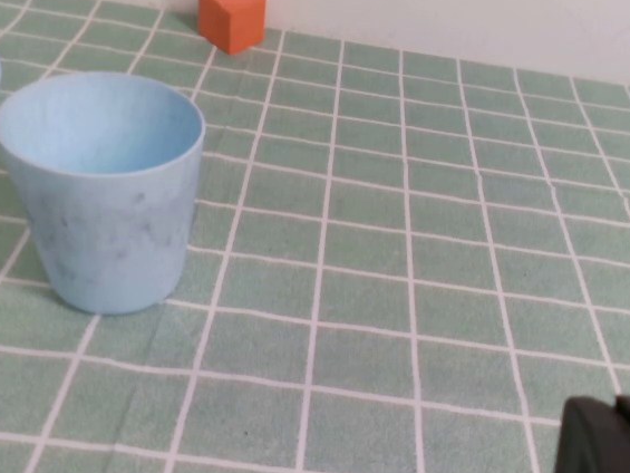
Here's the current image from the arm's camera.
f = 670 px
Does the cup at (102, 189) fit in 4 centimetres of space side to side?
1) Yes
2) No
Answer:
2
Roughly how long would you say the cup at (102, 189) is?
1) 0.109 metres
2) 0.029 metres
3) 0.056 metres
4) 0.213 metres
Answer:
1
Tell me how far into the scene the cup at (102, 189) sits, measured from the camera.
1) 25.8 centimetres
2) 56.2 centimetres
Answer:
1
